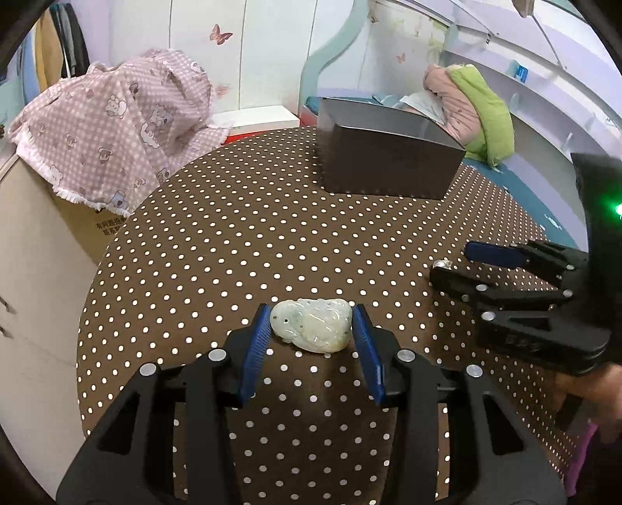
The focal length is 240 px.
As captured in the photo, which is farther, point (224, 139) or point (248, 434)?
point (224, 139)

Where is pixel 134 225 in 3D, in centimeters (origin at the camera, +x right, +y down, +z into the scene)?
(-15.8, -2.1, 16.9)

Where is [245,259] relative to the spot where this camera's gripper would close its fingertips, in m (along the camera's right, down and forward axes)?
(-0.046, -0.028, 0.032)

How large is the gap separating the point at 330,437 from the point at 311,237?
5.42 inches

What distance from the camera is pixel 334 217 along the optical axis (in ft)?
0.657

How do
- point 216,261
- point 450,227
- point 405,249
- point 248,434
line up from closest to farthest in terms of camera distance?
point 248,434 → point 216,261 → point 405,249 → point 450,227

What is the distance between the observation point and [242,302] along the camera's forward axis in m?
0.142

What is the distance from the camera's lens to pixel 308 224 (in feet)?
0.628

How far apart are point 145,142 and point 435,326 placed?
752 mm

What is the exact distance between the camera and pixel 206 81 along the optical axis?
31.50 inches

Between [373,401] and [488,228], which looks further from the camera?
[488,228]

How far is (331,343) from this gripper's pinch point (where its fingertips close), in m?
0.023

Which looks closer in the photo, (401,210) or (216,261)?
(216,261)

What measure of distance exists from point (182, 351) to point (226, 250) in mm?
79

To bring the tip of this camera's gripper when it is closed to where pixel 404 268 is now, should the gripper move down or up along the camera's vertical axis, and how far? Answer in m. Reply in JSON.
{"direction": "up", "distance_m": 0.020}

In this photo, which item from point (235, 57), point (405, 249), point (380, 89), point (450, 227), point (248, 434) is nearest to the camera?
point (248, 434)

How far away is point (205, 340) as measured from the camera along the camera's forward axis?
0.401 ft

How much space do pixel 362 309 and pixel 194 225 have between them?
0.474ft

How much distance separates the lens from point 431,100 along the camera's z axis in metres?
1.085

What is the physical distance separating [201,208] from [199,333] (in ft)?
0.375

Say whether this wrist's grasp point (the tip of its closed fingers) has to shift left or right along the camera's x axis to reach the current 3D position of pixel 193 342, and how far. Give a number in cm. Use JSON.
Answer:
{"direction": "left", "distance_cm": 6.9}

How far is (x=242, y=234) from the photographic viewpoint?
17.8 cm

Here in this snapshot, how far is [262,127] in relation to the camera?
1079mm

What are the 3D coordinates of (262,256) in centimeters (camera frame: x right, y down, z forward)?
(-3.4, 0.4, 16.6)

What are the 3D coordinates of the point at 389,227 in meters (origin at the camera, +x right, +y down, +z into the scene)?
(0.068, -0.020, 0.201)

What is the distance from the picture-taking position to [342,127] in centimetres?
17.0

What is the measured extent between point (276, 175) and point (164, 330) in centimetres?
17.6
